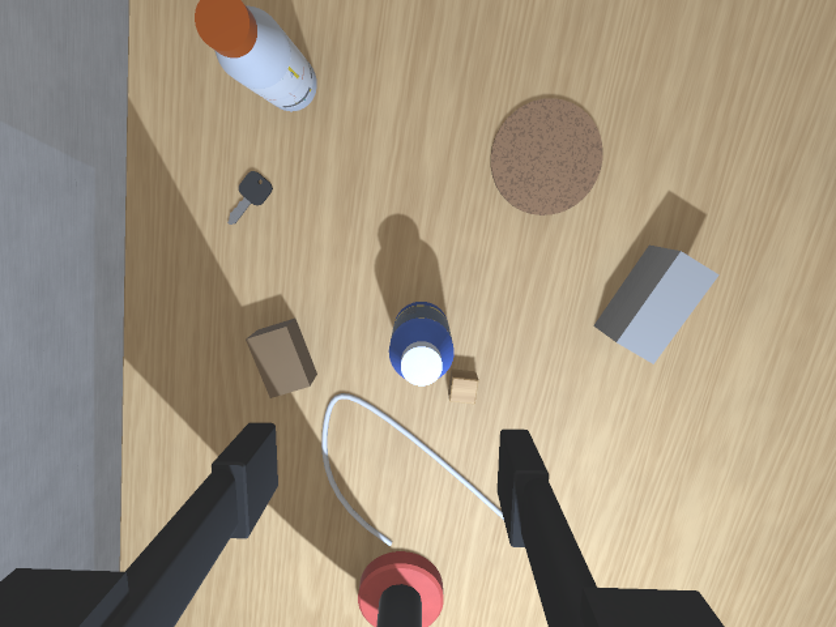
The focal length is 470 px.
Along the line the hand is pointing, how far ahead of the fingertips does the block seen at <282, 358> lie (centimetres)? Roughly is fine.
approximately 28 centimetres

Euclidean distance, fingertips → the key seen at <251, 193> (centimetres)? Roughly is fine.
approximately 34 centimetres

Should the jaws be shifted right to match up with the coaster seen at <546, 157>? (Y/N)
Y

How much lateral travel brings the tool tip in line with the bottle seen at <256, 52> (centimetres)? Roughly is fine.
left 9 centimetres

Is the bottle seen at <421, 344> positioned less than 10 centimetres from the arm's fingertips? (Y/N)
N

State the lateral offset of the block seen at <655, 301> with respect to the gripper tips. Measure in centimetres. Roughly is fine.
right 19 centimetres

